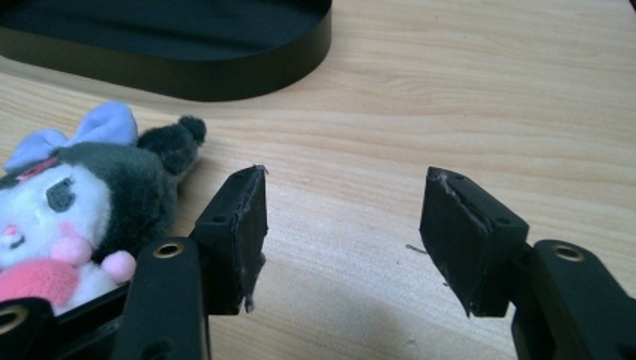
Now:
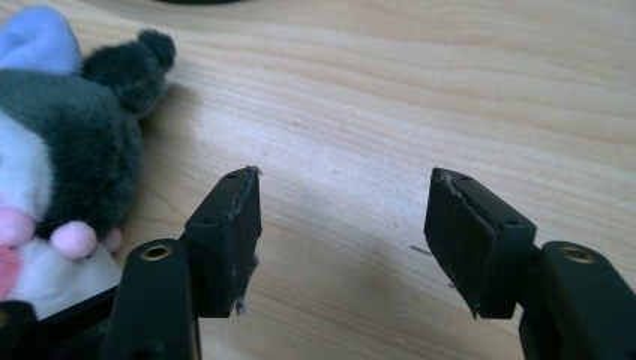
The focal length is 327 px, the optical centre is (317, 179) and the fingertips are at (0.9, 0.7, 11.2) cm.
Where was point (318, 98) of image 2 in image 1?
[322, 162]
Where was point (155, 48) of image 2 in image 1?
[191, 128]
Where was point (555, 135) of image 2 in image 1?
[534, 179]
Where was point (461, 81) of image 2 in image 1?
[443, 142]
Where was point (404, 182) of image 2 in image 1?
[400, 224]
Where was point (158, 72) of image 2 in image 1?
[192, 145]
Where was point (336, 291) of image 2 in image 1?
[343, 324]
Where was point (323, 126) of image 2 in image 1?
[327, 184]
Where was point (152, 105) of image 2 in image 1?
[186, 169]
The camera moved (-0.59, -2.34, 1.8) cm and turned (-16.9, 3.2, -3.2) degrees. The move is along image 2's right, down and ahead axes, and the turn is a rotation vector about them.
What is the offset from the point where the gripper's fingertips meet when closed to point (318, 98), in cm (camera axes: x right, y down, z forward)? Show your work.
In image 1: (322, 162)
Lens distortion: small
With the camera's turn undone = (322, 162) rotated by (16.9, -3.2, 3.2) degrees = (307, 61)
Shift in y = 61 - 98 = -37 px
Pixels from centre = 61 - 179 = -118 px
Depth = (focal length * move down - pixels from centre * move ahead) / shift = (327 * (-2.34) - (-118) * 1.8) / (-37) = (-765.18 - (-212.4)) / (-37) = -552.78 / (-37) = 14.9 cm
Right of the camera = (x - centre x) * depth / focal length = (318 - 317) * 14.9 / 327 = 0.0 cm
Down from the camera = (y - centre y) * depth / focal length = (98 - 179) * 14.9 / 327 = -3.7 cm
Offset = (right, down, depth) - fingertips = (0.0, -3.7, 14.9) - (0.9, 0.7, 11.2) = (-0.9, -4.4, 3.7) cm
Between the fingers? no
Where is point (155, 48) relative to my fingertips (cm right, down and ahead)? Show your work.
In image 1: (191, 128)
Lens distortion: small
With the camera's turn undone = (191, 128) rotated by (16.9, -3.2, 3.2) degrees = (162, 10)
Shift in y = 10 - 48 = -38 px
Pixels from centre = 10 - 179 = -169 px
Depth = (focal length * move down - pixels from centre * move ahead) / shift = (327 * (-2.34) - (-169) * 1.8) / (-38) = (-765.18 - (-304.2)) / (-38) = -460.98 / (-38) = 12.1 cm
Right of the camera = (x - centre x) * depth / focal length = (155 - 317) * 12.1 / 327 = -6.0 cm
Down from the camera = (y - centre y) * depth / focal length = (48 - 179) * 12.1 / 327 = -4.8 cm
Offset = (right, down, depth) - fingertips = (-6.0, -4.8, 12.1) - (0.9, 0.7, 11.2) = (-6.9, -5.5, 0.9) cm
Between the fingers? no
